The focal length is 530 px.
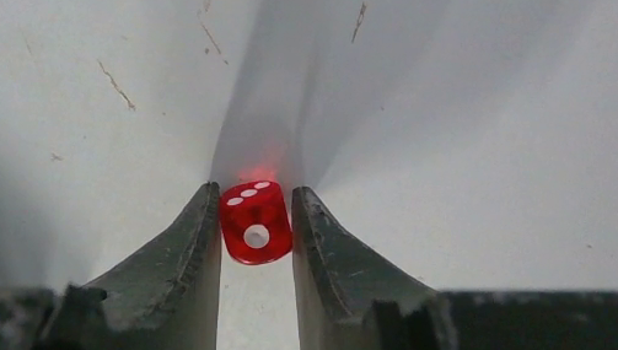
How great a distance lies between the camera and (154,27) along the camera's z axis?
0.132 metres

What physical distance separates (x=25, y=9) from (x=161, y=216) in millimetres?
67

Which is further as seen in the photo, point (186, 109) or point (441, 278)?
point (441, 278)

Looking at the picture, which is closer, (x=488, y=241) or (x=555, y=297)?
(x=555, y=297)

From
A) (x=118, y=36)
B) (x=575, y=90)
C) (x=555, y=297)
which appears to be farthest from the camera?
(x=575, y=90)

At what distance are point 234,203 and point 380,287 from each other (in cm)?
6.5

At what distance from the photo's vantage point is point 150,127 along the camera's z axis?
141 mm

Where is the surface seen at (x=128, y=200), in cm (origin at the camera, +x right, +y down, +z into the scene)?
(-5.2, 0.7, 14.8)

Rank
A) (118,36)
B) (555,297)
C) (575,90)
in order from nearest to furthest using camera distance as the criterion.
(555,297) → (118,36) → (575,90)

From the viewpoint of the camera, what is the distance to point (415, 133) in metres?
0.152

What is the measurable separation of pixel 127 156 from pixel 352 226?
6.8 cm

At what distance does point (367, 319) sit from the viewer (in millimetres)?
49

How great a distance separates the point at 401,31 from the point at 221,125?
0.054 metres

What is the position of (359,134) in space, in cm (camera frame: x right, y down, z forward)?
(1.4, -1.2, 15.0)

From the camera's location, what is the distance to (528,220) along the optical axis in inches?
6.55

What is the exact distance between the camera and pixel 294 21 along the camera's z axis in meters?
0.136

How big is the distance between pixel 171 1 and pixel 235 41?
1.9cm

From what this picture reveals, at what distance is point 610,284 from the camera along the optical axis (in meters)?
0.178

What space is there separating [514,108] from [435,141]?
0.077 ft

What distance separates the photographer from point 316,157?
0.150 metres

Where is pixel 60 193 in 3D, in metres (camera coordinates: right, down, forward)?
(-0.070, 0.005, 0.144)

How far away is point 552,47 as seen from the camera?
0.148 meters

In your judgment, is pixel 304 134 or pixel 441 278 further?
pixel 441 278
